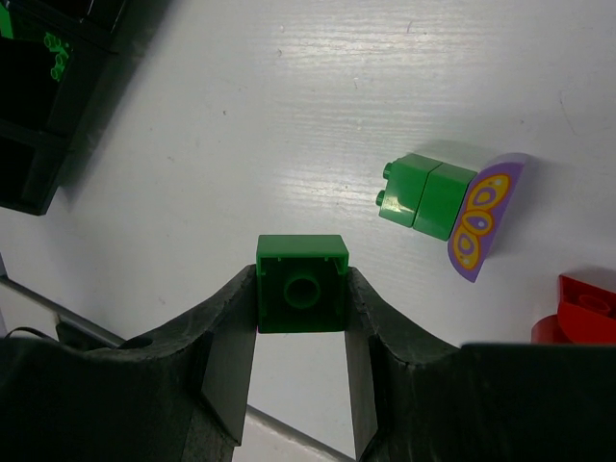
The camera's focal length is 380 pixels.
the green square brick at <302, 252> z distance from camera (mm) = 130
the green bar at <426, 191> z distance from camera (mm) = 189
the surface at <109, 51> z distance from camera (mm) = 275
the surface at <344, 369> z distance from camera (mm) = 297
the surface at <53, 114> z distance from camera (mm) = 316
the surface at <102, 193> z distance from camera (mm) = 393
farther object (the surface at <452, 239> | the surface at <232, 149>) = surface at <232, 149>
